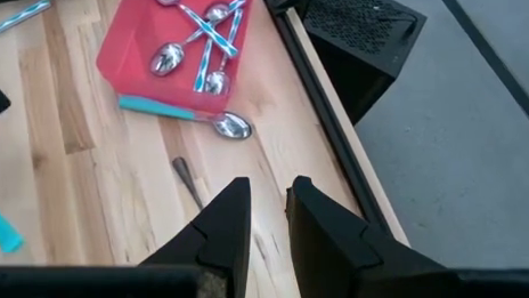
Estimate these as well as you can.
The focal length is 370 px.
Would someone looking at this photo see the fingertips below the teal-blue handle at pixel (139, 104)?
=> Yes
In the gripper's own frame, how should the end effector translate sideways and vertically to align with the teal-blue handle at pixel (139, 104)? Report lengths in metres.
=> 0.145 metres left, then 0.093 metres down
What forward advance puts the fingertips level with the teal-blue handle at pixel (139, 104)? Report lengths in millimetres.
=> Approximately 409 millimetres
